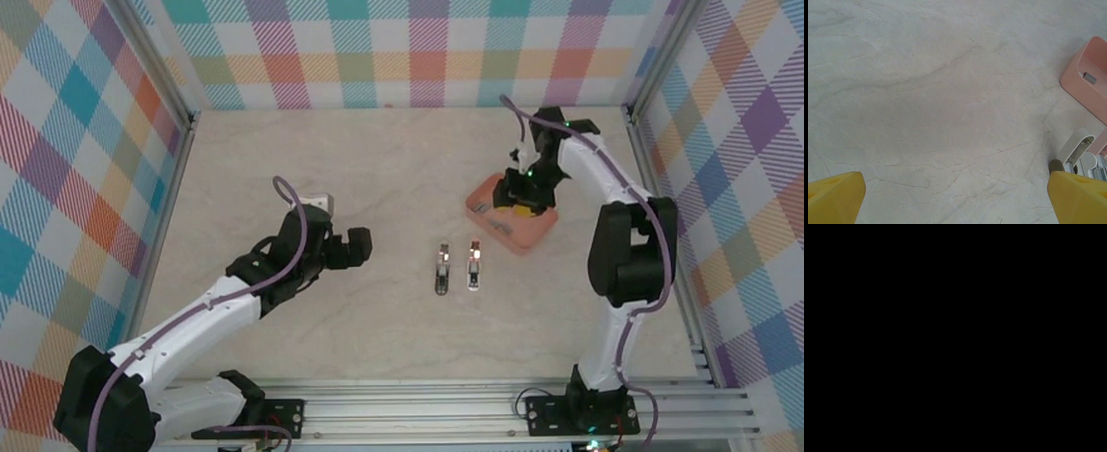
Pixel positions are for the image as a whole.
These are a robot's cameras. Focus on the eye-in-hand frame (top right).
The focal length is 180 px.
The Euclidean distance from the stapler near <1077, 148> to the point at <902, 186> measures 23 cm.
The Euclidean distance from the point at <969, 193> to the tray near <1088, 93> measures 26 cm.
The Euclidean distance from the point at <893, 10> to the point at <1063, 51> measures 34 cm.
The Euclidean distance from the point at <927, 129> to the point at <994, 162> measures 10 cm.
